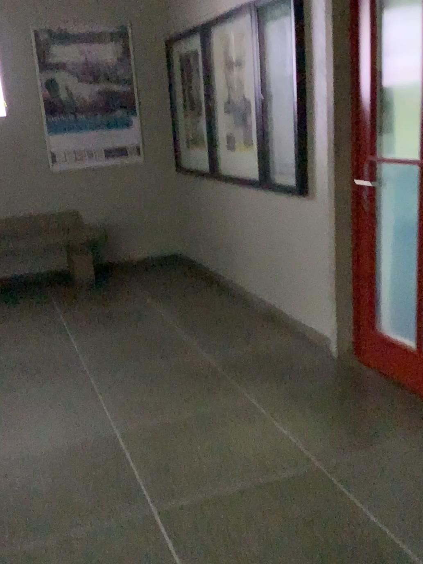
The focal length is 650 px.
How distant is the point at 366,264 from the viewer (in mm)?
3426

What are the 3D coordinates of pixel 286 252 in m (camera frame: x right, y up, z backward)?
(0.48, 0.19, -4.18)

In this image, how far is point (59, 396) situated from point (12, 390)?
0.32 m

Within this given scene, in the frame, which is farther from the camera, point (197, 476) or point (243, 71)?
point (243, 71)

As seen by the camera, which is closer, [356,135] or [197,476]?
[197,476]

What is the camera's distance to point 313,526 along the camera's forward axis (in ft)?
7.37

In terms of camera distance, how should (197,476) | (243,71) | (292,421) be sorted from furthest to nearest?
(243,71) → (292,421) → (197,476)

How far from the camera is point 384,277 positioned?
3301 millimetres

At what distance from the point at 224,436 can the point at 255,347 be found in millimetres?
1164

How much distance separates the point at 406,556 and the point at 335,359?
5.53ft

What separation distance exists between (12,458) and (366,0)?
2.61m

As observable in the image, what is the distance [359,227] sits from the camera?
3413mm

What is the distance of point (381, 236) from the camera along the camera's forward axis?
10.8ft

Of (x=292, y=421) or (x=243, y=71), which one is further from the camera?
(x=243, y=71)

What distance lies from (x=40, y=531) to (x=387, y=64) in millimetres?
2479

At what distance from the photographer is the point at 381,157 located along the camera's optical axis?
3.18 metres

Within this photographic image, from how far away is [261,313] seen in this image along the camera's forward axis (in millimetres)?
4623

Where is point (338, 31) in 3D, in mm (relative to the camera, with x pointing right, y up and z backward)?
(643, 1269, -3335)

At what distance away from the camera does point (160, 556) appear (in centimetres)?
215

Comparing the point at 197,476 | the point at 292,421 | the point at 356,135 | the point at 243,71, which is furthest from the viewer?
the point at 243,71

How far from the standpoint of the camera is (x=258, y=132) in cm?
422

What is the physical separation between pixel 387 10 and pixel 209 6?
2.14 m

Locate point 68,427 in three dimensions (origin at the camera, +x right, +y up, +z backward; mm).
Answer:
(-688, -699, -3108)
